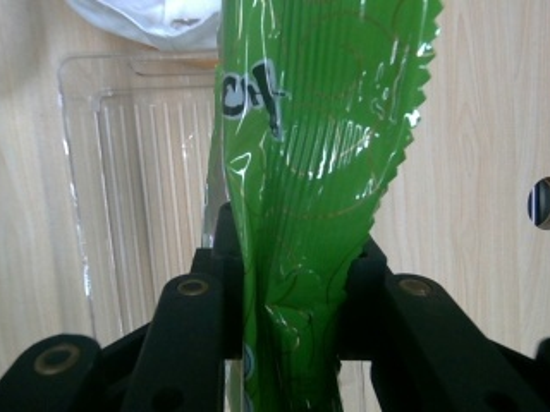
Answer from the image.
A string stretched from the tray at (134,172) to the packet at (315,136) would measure 22.2 cm.
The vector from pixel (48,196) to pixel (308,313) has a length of 24.1 cm.
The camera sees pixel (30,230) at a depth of 24.9 cm.
